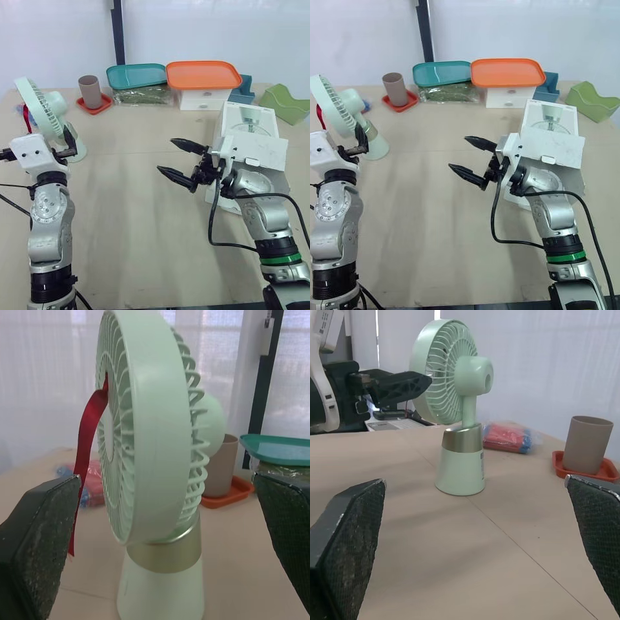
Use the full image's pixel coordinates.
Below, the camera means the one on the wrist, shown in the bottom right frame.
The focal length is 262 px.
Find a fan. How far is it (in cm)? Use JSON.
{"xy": [458, 415], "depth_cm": 37.0}
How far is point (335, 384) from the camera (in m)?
0.245
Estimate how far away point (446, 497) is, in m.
0.389
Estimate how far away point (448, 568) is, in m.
0.260
